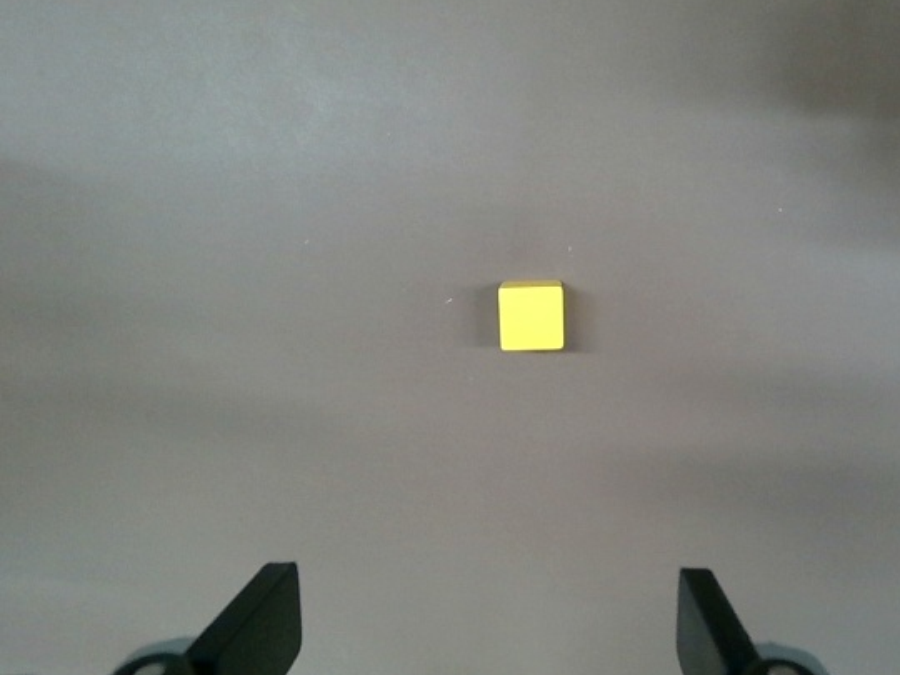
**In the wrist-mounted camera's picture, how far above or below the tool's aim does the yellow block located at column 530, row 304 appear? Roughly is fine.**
Looks like 6 centimeters up.

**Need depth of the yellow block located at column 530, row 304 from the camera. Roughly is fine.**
It's about 50 centimeters away.

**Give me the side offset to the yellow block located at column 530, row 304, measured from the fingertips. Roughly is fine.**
Just about 1 centimeter to the right.

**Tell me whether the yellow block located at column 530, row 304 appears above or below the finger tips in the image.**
In the image, the yellow block located at column 530, row 304 is above the finger tips.

